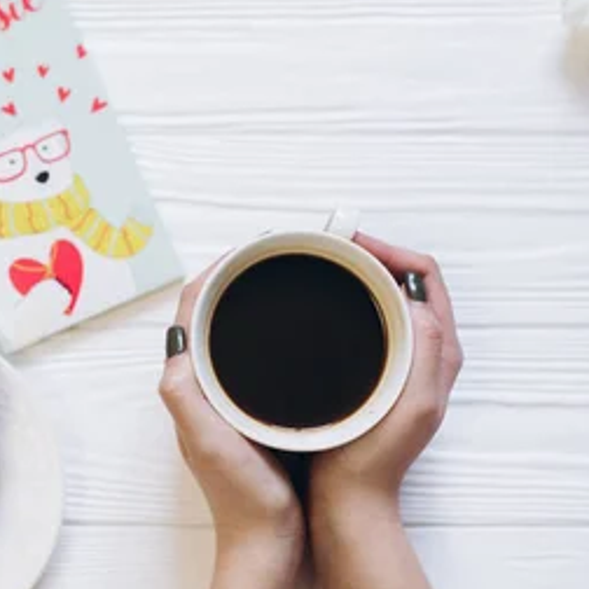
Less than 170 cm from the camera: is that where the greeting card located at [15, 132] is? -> Yep.
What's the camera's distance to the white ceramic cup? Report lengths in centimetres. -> 85 cm.
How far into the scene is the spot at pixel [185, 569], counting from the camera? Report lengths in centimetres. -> 92 cm.
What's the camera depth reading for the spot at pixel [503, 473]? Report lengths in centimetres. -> 93 cm.
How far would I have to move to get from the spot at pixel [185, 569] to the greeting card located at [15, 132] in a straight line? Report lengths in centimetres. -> 23 cm.
